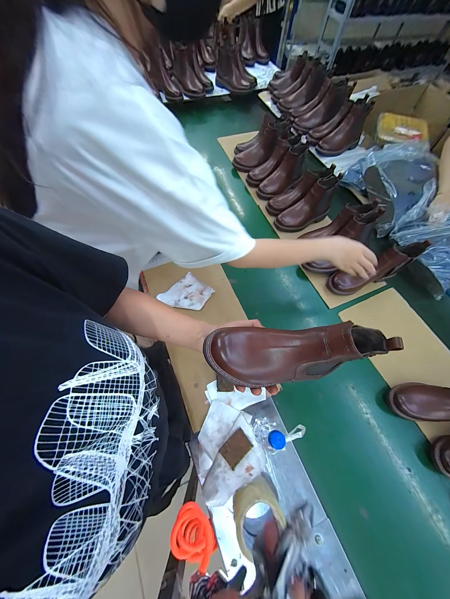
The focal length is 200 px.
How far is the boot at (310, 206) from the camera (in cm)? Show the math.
Edge pixels: (278, 230), (340, 175)
Real size ≈ 31.2 cm
Apparent size = sqrt((340 - 278)^2 + (230 - 175)^2) = 83 px
Depth = focal length * real size / apparent size = 200 * 31.2 / 83 = 75.2 cm
